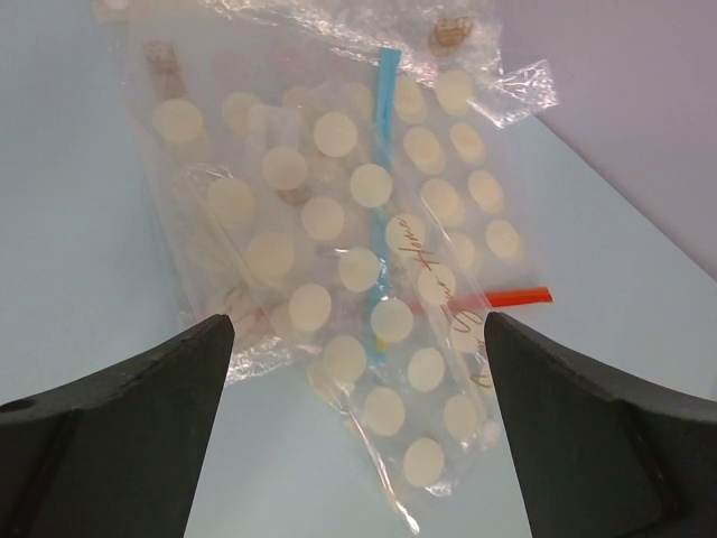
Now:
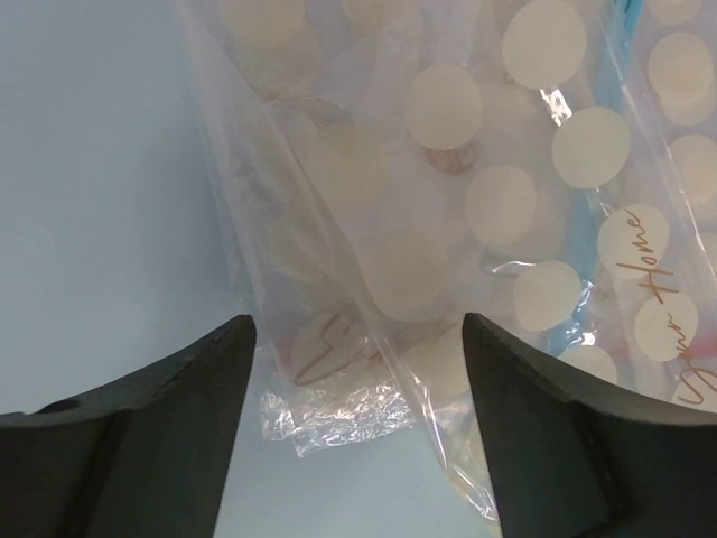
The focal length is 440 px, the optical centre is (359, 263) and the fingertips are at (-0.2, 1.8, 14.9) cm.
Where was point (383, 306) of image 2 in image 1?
[261, 280]
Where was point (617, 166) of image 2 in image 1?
[388, 194]
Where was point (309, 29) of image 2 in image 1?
[205, 132]
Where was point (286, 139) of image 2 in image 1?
[196, 188]
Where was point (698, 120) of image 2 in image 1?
[437, 171]
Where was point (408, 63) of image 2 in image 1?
[263, 147]
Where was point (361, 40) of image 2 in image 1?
[235, 137]
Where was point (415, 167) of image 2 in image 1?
[272, 201]
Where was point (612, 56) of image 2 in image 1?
[379, 141]
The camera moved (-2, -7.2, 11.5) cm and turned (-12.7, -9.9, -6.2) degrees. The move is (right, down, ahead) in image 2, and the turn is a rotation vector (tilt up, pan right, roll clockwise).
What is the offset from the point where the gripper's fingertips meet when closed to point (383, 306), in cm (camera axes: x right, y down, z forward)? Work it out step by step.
Match in image 1: (261, 280)
Lens distortion: small
Corrected for the turn = (261, 280) rotated by (12.7, 9.9, 6.2) degrees = (342, 176)
Parallax in y = 176 − 306 = -130 px
Pixels from centre = 176 − 263 = -87 px
Depth = (focal length × move down − pixels from centre × move ahead) ÷ parallax = (440 × (-7.2) − (-87) × 11.5) ÷ (-130) = (-3168 − (-1000.5)) ÷ (-130) = -2167.5 ÷ (-130) = 16.7 cm
Right of the camera = (x − centre x) × depth ÷ focal length = (383 − 359) × 16.7 ÷ 440 = 0.9 cm
Down from the camera = (y − centre y) × depth ÷ focal length = (306 − 263) × 16.7 ÷ 440 = 1.6 cm
Offset = (right, down, depth) − fingertips = (0.9, 1.6, 16.7) − (-0.2, 1.8, 14.9) = (1.1, -0.2, 1.8) cm
Would closing now pinch that exact spot? maybe
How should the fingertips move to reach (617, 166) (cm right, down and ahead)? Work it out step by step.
Match in image 1: (388, 194)
Lens distortion: small
Corrected for the turn = (388, 194) rotated by (12.7, 9.9, 6.2) degrees = (484, 93)
Parallax in x = 484 − 617 = -133 px
Pixels from centre = 484 − 359 = 125 px
Depth = (focal length × move right − pixels from centre × move ahead) ÷ parallax = (440 × (-2) − 125 × 11.5) ÷ (-133) = (-880 − 1437.5) ÷ (-133) = -2317.5 ÷ (-133) = 17.4 cm
Right of the camera = (x − centre x) × depth ÷ focal length = (617 − 359) × 17.4 ÷ 440 = 10.2 cm
Down from the camera = (y − centre y) × depth ÷ focal length = (166 − 263) × 17.4 ÷ 440 = -3.8 cm
Offset = (right, down, depth) − fingertips = (10.2, -3.8, 17.4) − (-0.2, 1.8, 14.9) = (10.4, -5.6, 2.5) cm
Would closing now pinch that exact spot? no
